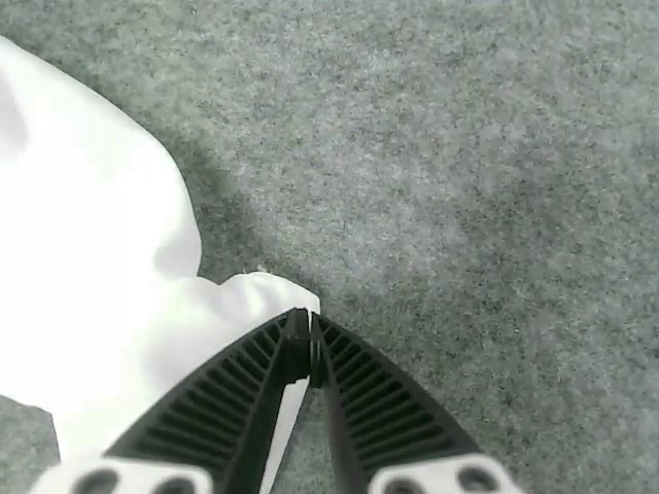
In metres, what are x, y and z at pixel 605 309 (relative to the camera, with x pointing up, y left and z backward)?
(-0.022, -0.095, -0.167)

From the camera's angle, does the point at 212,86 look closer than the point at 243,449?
No

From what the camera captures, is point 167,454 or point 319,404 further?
point 319,404

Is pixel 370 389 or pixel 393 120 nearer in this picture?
pixel 370 389

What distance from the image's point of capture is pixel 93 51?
0.617ft

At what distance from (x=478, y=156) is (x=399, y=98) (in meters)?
0.040

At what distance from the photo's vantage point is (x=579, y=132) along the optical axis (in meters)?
0.187

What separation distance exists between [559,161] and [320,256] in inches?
4.00

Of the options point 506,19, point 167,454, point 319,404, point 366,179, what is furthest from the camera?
point 506,19

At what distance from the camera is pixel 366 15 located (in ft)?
0.661

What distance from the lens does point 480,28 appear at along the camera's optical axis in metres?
0.201

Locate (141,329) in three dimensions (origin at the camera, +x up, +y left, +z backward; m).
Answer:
(-0.026, 0.062, -0.145)

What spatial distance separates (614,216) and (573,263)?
1.06 inches

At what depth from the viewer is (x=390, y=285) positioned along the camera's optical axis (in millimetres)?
165

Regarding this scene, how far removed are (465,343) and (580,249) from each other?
0.058 meters

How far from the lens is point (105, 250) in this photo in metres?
0.154

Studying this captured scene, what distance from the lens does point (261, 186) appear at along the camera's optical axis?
17.4 centimetres

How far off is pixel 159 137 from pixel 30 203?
4.9 centimetres

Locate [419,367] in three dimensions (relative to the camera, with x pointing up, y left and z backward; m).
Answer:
(-0.041, -0.027, -0.157)

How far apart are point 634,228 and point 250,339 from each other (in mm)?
151

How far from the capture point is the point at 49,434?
0.470 ft

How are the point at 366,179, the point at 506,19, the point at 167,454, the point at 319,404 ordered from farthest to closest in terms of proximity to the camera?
the point at 506,19 → the point at 366,179 → the point at 319,404 → the point at 167,454

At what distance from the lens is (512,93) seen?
191 millimetres
